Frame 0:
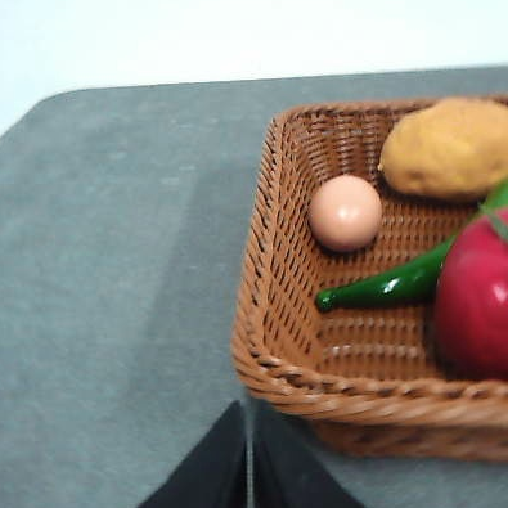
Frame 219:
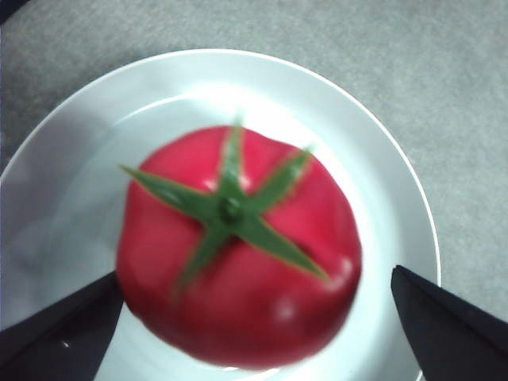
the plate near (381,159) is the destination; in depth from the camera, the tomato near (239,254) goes farther
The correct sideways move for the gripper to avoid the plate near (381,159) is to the left.
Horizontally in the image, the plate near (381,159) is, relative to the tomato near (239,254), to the right.
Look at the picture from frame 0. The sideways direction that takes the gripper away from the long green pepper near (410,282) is left.
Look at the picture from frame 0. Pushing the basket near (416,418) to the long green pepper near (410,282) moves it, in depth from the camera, farther
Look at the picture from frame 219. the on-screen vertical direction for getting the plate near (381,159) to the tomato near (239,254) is down
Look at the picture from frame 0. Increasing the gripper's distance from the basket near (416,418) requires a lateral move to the left.
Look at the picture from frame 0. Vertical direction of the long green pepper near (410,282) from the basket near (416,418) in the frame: up
